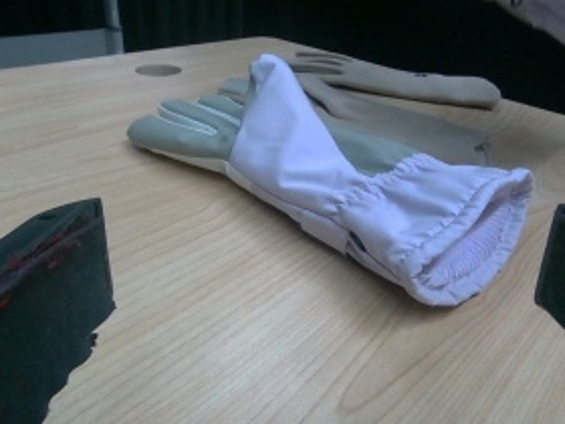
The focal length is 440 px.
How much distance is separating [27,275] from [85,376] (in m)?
0.103

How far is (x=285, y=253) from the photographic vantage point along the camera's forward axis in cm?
21.6

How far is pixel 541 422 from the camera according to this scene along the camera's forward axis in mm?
148

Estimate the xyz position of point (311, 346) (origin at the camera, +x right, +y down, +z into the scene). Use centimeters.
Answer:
(1.1, 5.1, 16.8)

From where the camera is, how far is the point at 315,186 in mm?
215

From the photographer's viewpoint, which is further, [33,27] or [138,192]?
[33,27]

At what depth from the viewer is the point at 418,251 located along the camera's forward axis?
0.561 ft

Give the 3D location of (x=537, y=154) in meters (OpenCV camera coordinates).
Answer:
(0.205, -0.046, 0.349)

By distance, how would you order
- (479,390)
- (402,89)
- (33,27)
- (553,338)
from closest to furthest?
(479,390) → (553,338) → (402,89) → (33,27)

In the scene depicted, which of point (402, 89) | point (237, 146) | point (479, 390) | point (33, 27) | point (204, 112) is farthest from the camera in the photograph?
point (33, 27)

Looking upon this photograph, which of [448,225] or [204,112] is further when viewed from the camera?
[204,112]

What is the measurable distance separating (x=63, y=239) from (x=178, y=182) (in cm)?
19.9

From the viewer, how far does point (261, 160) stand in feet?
0.770

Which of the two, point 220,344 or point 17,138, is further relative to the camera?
point 17,138

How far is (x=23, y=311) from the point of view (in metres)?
0.062

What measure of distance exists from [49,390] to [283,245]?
0.519 ft

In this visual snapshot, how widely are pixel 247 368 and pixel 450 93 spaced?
1.251 ft

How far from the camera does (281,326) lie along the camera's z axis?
6.92 inches

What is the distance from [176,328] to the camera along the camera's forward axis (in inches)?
6.74

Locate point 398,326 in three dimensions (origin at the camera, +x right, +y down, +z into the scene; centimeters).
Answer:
(4.8, 4.7, 18.0)

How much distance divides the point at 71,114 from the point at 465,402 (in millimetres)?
339

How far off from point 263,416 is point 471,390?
0.075 m

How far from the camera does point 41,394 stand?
2.62 inches
